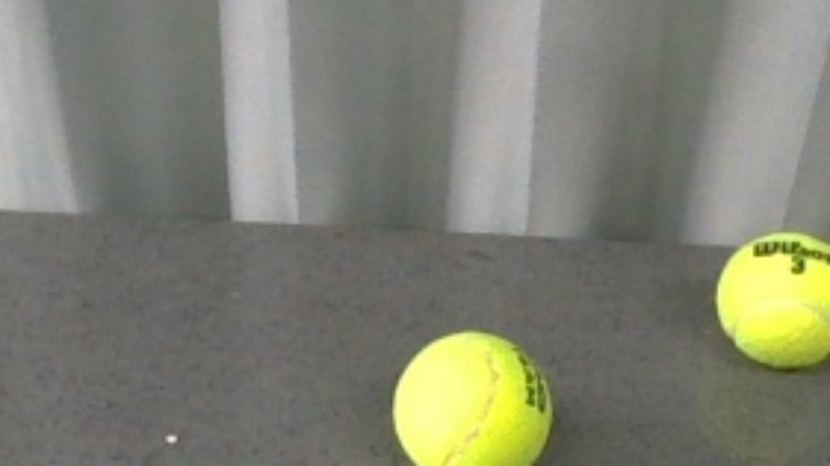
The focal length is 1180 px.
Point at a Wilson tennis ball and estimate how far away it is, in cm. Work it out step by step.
Position in the image: (784, 290)
Edges: (787, 234), (787, 367)
Apparent size = 367 - 234 = 133 px
Actual size ≈ 6.6 cm
Distance = focal length × actual size / apparent size = 1180 × 6.6 / 133 = 58.6 cm
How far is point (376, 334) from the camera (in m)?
0.614
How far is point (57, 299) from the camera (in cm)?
62.6
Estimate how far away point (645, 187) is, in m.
0.722
